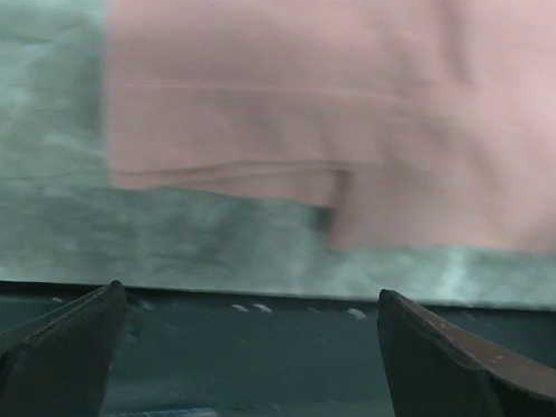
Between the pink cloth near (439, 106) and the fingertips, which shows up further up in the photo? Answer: the pink cloth near (439, 106)
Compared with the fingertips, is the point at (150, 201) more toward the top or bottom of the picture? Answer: top
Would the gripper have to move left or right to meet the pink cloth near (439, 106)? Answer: right
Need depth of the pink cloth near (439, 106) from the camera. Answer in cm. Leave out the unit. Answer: 17.3
